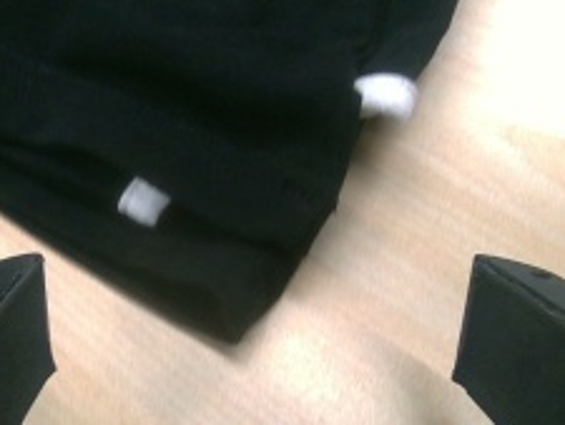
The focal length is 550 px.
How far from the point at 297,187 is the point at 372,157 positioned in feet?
0.111

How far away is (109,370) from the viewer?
121mm

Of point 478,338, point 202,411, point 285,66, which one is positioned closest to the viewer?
point 478,338

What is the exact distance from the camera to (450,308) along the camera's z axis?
0.434 ft

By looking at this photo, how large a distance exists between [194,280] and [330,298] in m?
0.033

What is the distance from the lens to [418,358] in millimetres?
125

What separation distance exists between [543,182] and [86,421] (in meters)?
0.128

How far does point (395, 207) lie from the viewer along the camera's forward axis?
0.482 feet

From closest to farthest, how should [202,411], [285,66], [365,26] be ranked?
[202,411], [285,66], [365,26]

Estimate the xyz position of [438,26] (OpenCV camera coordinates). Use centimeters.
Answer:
(4.3, -5.2, 16.4)

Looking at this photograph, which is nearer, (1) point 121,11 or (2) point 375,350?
(2) point 375,350

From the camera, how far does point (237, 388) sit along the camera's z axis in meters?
0.120

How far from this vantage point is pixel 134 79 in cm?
14.5

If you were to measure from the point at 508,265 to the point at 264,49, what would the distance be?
0.086 meters

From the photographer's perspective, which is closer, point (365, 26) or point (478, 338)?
point (478, 338)

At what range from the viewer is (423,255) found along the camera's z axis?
140 mm

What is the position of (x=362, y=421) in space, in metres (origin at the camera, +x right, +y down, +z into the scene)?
(0.017, 0.045, 0.117)

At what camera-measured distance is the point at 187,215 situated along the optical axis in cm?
13.1

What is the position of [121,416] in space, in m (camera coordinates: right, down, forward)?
(-0.036, 0.045, 0.115)

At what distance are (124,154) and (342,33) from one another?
7.2 centimetres

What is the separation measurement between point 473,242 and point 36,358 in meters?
0.106

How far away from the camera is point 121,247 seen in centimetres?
13.2

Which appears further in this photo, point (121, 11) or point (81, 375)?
point (121, 11)
